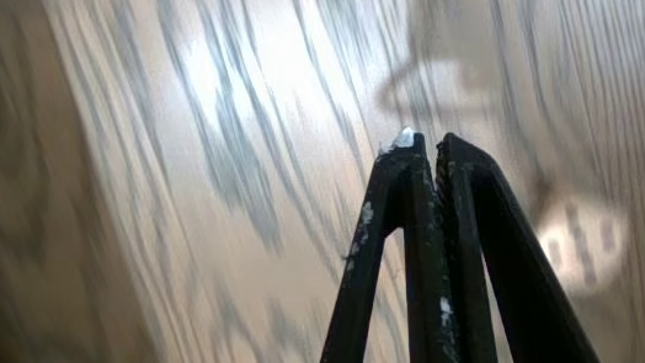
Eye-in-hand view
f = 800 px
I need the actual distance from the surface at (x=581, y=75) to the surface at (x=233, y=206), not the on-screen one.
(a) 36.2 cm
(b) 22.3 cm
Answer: b
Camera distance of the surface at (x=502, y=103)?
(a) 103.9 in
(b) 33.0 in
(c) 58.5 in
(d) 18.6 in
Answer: d
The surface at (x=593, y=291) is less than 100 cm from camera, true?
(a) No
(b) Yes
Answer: b
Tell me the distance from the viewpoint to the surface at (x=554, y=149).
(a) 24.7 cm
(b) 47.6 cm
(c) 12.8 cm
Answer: b
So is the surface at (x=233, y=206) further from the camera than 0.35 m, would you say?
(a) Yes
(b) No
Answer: a
